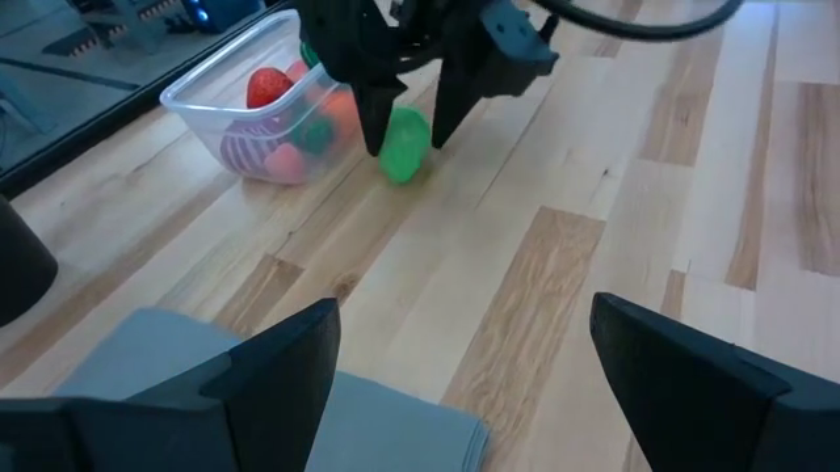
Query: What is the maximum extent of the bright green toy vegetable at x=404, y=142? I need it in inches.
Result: Taking its longest dimension, the bright green toy vegetable at x=404, y=142 measures about 2.5 inches.
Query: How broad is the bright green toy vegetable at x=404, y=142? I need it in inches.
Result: The true width of the bright green toy vegetable at x=404, y=142 is 1.5 inches.
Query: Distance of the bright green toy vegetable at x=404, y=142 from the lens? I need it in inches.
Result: The bright green toy vegetable at x=404, y=142 has a depth from the camera of 13.3 inches.
